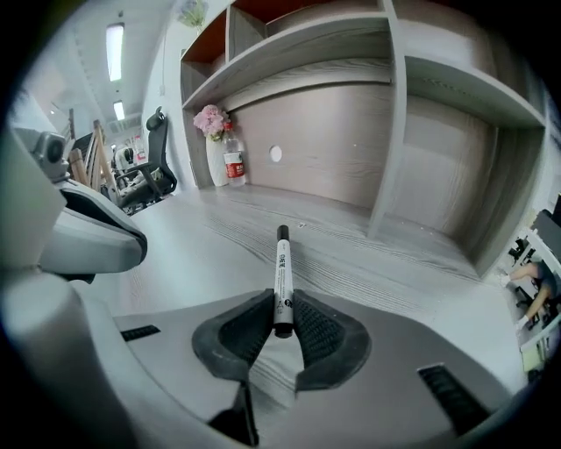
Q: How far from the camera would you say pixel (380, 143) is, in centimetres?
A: 22.1 centimetres.
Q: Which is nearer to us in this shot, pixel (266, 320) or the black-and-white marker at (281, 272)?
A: Pixel (266, 320).
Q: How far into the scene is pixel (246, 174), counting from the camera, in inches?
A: 19.8 inches.
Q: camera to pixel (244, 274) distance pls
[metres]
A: 0.159 metres.
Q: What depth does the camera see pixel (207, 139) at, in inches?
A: 16.5 inches.
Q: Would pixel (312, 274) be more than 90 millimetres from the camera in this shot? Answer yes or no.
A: Yes.
